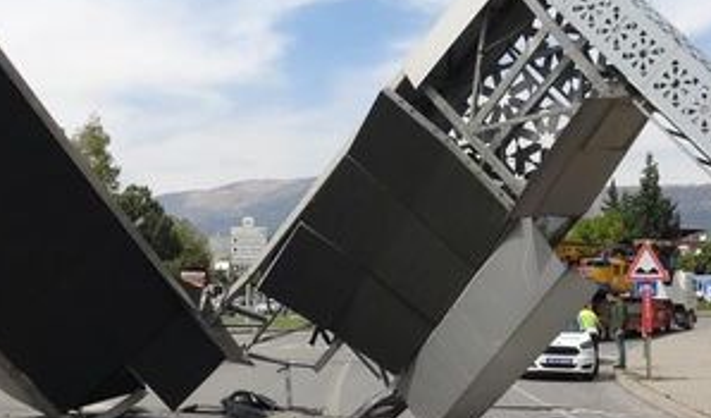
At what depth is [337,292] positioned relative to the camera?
1279 centimetres

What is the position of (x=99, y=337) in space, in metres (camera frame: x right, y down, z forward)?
(-2.75, 1.38, 12.48)

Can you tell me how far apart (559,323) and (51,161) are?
5136mm

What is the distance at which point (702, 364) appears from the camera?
96.1ft

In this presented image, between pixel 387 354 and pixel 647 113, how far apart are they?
4.03m

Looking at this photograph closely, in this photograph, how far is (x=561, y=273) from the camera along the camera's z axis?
11055mm

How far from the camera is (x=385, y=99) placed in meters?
11.8

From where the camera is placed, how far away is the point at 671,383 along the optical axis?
75.7ft

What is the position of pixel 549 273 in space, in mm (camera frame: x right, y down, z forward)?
(1807, 601, 11127)

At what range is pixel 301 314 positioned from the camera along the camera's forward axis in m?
12.9

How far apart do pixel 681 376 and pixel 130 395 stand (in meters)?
14.8

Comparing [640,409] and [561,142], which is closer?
[561,142]

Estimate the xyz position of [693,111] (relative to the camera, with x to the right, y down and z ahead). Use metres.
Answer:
(2.77, -0.81, 9.90)

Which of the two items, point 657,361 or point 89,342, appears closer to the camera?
point 89,342

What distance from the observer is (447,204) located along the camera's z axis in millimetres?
11987

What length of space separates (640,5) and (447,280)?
138 inches

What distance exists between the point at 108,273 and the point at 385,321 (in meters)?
3.01

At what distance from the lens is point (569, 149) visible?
36.4ft

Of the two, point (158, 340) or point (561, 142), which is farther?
point (158, 340)

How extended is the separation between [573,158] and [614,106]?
71 cm

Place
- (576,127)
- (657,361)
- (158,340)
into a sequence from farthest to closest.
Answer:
(657,361), (158,340), (576,127)

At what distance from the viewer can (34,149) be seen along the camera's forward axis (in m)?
11.1

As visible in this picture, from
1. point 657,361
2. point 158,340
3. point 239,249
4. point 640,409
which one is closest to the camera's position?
point 158,340
